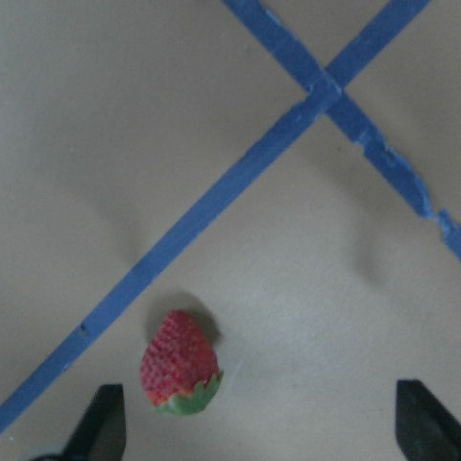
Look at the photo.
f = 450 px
the strawberry vertical offset from gripper line, tool frame: Up 0.005 m.
left or right from the gripper to the strawberry: Left.
the strawberry axial distance ahead of gripper: 0.006 m.
